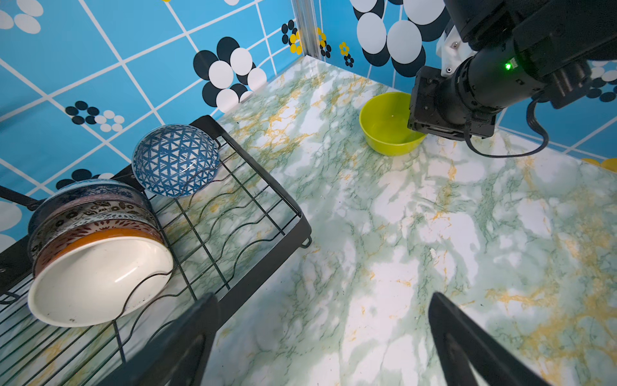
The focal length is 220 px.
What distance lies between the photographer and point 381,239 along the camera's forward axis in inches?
11.66

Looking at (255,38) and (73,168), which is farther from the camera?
(255,38)

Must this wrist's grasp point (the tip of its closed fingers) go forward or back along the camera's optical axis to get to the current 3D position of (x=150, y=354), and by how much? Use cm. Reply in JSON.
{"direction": "back", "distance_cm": 3.3}

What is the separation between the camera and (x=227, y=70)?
1.619 feet

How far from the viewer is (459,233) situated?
0.936 feet

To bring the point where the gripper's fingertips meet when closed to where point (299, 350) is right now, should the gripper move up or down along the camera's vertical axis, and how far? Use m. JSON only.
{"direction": "down", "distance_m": 0.129}

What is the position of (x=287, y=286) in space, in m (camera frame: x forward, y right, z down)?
(0.283, -0.041, 0.128)

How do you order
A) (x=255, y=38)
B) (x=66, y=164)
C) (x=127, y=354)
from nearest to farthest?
(x=127, y=354) < (x=66, y=164) < (x=255, y=38)

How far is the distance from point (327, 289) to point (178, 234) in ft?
0.819

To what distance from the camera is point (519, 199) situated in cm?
29.5

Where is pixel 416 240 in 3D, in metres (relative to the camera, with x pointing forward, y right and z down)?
(0.289, 0.131, 0.073)

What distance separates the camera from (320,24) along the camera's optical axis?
553 millimetres

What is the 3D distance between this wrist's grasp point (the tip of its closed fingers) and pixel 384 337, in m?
0.197

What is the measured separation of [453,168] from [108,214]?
0.467 meters

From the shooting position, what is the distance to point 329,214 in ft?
1.075

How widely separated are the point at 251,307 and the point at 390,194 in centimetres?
24.3

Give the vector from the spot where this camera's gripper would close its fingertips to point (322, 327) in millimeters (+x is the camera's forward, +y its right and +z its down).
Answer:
(159, 5, 110)

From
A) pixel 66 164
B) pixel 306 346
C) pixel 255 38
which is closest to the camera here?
pixel 306 346

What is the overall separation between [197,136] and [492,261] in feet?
1.440

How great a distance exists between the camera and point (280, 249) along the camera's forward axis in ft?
0.820

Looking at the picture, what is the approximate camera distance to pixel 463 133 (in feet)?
0.865

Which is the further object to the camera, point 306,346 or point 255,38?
point 255,38

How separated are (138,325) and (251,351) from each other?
6.37 inches

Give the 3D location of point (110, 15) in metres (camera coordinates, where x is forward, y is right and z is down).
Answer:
(0.328, -0.319, -0.237)

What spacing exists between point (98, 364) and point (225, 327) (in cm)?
16.4

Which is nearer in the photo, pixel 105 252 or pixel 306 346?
pixel 306 346

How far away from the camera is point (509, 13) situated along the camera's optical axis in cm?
15.7
